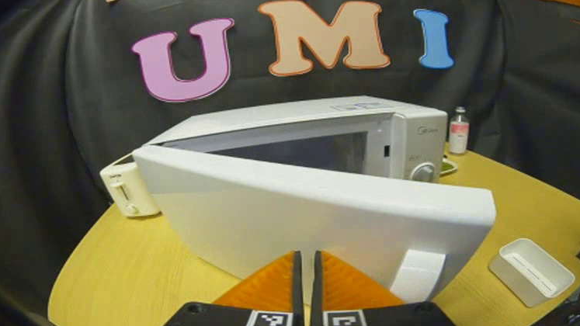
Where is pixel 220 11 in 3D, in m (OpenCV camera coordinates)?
(-0.190, -0.452, 0.520)

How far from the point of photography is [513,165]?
769 millimetres

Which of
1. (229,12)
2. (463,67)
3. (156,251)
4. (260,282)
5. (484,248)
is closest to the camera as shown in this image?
(260,282)

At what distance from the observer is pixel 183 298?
282mm

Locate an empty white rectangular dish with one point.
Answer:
(530, 270)

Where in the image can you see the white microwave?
[309,113]

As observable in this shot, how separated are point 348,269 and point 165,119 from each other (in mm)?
680

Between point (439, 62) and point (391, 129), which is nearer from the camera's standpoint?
point (391, 129)

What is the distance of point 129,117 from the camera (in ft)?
2.006

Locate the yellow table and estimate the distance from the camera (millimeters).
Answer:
(122,277), 318 millimeters

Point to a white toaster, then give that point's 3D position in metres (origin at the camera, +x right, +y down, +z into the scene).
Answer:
[127, 188], at (-0.359, 0.061, 0.460)

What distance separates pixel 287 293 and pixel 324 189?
64mm

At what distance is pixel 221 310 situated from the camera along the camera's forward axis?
0.245ft

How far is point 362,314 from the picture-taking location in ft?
0.232

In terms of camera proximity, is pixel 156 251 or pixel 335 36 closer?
pixel 156 251

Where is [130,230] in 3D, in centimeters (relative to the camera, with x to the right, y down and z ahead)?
(-37.1, 17.4, 46.8)

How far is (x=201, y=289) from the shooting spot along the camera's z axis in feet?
0.992

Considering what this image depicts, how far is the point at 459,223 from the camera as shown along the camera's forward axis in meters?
0.097

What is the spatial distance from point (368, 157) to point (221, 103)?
451mm

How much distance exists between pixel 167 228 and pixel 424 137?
0.518m

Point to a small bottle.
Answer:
(457, 130)

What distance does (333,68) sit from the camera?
0.624 m
